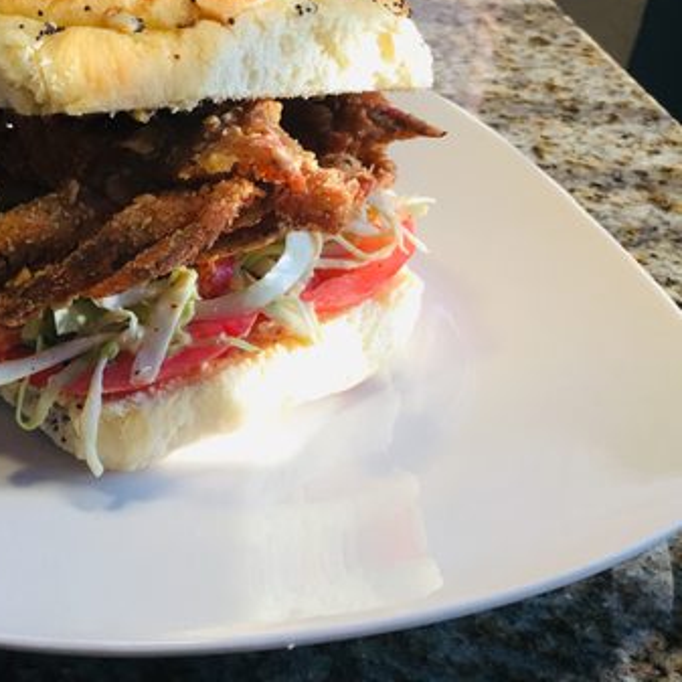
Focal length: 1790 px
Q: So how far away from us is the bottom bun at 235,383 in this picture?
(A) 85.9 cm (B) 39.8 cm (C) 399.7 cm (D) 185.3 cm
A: (B)
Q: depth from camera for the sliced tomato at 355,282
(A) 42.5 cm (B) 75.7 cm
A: (A)
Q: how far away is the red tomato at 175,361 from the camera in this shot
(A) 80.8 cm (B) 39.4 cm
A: (B)
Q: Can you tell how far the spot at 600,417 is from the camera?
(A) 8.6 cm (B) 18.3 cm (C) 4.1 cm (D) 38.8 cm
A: (D)
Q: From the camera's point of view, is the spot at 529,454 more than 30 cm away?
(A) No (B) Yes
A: (B)
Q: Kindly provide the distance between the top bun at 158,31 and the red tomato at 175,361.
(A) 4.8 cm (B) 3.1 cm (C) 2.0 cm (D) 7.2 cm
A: (D)
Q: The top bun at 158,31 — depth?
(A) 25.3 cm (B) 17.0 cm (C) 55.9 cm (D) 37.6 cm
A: (D)
